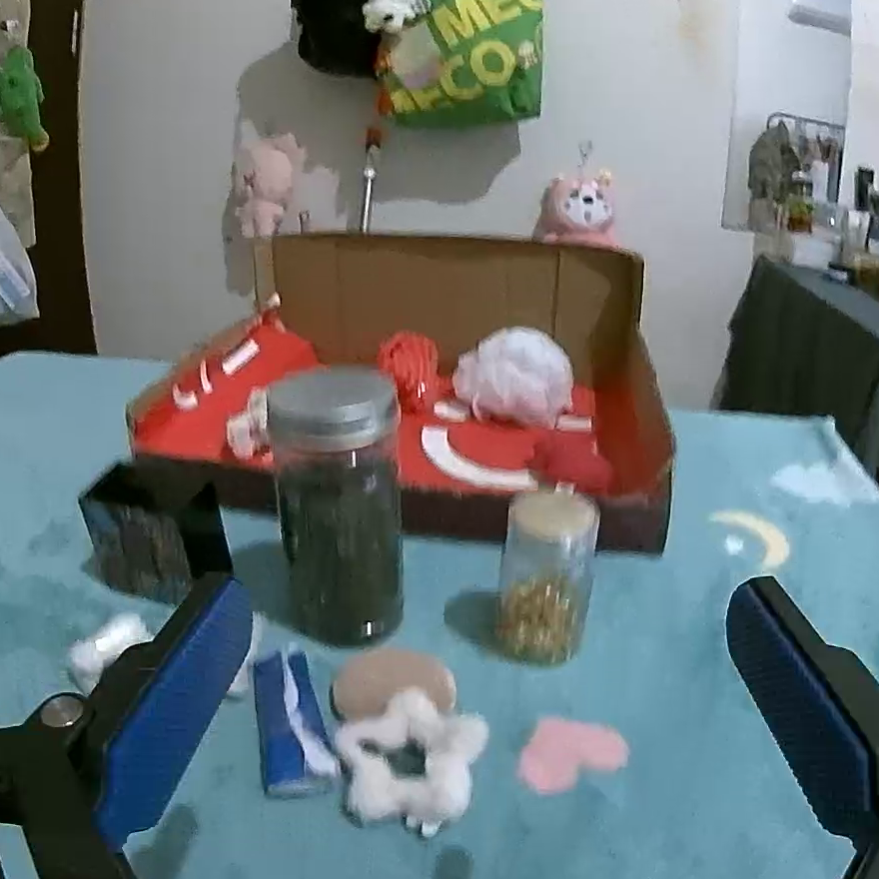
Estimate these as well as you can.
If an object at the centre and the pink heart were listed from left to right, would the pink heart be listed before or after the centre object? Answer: after
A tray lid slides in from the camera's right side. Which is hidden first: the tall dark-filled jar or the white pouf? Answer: the white pouf
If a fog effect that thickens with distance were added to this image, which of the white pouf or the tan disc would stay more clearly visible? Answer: the tan disc
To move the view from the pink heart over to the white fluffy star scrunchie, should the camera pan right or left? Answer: left
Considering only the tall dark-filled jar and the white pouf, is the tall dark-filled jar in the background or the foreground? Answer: the foreground
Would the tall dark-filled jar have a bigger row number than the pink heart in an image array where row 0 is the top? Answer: no
